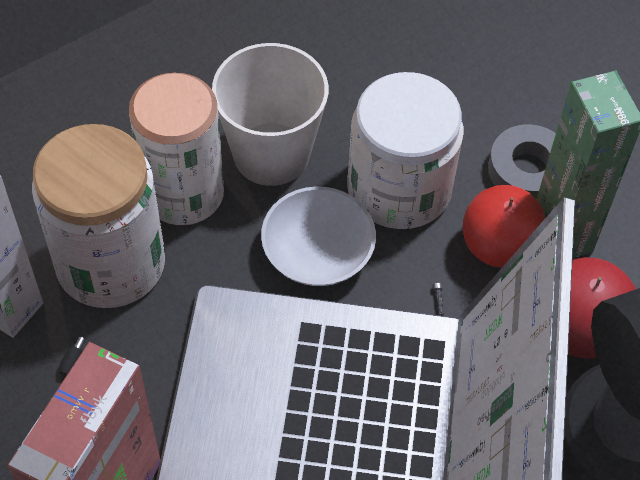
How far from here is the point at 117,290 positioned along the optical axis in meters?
1.005

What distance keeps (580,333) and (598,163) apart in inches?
4.95

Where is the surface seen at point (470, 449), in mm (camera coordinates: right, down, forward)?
(103, 144, 910)

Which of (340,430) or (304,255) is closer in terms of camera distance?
(340,430)

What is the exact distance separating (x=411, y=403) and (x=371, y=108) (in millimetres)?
224

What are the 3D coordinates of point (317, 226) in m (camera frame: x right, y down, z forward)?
(-0.002, -0.011, 1.070)

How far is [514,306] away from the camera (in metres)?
0.900

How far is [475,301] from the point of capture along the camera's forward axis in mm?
990

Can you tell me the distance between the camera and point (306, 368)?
0.995 metres

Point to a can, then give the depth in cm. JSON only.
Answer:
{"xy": [180, 145], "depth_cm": 97.3}

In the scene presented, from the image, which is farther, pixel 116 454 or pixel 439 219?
pixel 439 219

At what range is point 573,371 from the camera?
101.2 centimetres

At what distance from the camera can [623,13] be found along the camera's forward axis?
3.933 feet

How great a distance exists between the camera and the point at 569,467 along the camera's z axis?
962mm

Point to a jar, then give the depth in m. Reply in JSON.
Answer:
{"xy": [99, 215], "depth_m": 0.920}

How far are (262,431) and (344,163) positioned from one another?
25.4 cm

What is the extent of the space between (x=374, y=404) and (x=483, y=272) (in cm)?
15.1

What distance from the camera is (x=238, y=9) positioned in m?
1.192
